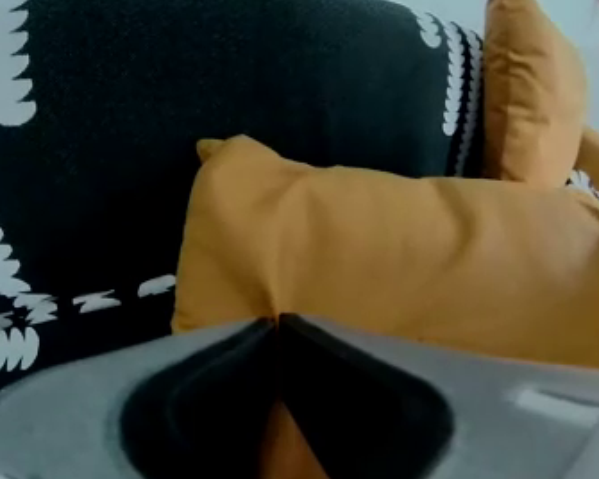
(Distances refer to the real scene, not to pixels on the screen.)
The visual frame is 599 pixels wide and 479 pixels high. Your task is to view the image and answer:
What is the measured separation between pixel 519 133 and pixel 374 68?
24.5 cm

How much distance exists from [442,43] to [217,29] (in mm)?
327

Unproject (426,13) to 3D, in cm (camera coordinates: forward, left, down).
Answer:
(29.2, -19.5, -32.0)

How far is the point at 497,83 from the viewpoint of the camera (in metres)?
0.311

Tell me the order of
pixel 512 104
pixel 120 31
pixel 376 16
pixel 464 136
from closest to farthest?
pixel 120 31, pixel 376 16, pixel 512 104, pixel 464 136

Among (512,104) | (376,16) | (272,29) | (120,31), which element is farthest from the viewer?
(512,104)

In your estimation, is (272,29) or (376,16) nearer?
(272,29)

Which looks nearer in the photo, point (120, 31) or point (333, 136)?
point (120, 31)

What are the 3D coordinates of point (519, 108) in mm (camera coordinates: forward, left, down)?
(304, -325, -176)

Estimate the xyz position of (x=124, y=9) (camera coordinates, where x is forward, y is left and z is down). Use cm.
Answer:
(14.3, 14.2, -18.1)

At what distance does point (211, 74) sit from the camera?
0.204 metres

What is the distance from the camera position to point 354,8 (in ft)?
0.786

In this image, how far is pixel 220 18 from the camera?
0.184m

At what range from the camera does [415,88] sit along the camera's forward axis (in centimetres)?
31.8

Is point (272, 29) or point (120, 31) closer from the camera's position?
point (120, 31)

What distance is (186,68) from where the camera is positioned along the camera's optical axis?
0.630 feet

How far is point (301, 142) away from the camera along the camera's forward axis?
0.911 ft

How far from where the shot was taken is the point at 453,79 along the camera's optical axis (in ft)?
1.125

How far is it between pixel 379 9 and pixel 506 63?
20.8 centimetres

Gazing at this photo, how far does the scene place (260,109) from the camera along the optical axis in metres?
0.242

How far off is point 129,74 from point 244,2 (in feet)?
0.414

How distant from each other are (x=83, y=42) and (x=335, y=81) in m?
0.250

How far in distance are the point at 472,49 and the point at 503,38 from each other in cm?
6.8
